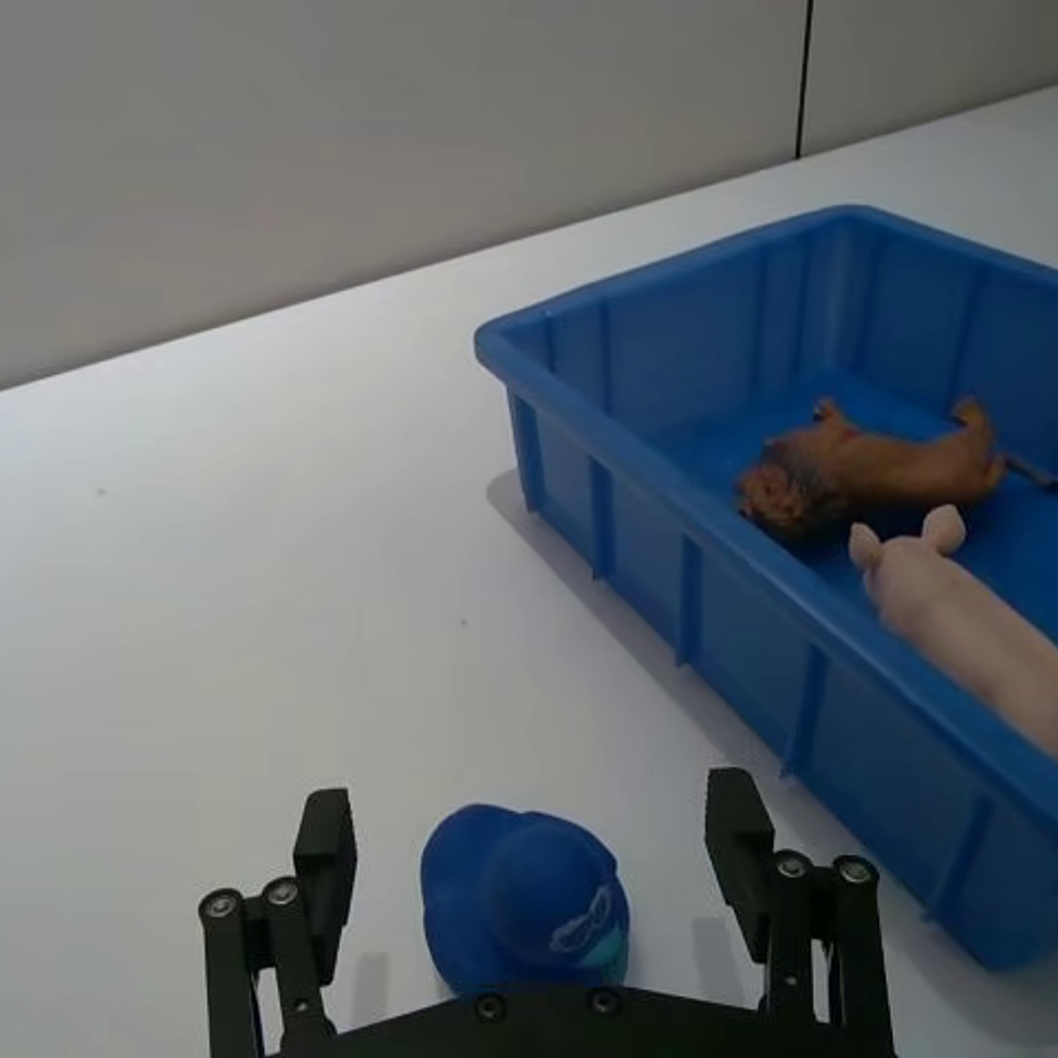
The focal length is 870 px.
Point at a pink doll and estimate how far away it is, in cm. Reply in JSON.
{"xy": [995, 660], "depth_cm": 18.9}
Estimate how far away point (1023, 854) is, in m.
0.158
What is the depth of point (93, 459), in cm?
38.5
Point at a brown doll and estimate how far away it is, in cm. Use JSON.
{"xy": [867, 470], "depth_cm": 26.8}
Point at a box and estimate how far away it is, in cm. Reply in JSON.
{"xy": [655, 333], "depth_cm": 32.0}
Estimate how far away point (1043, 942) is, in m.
0.170
